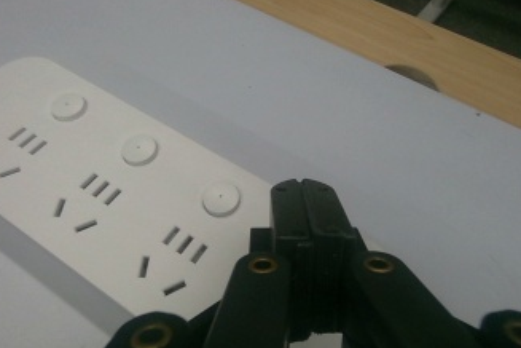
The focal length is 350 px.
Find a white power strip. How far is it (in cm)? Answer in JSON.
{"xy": [142, 208], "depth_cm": 13.0}
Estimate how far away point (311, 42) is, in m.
0.231
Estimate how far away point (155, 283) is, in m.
0.117
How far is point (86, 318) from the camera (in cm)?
13.9
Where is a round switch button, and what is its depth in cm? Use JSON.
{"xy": [69, 104], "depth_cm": 15.2}
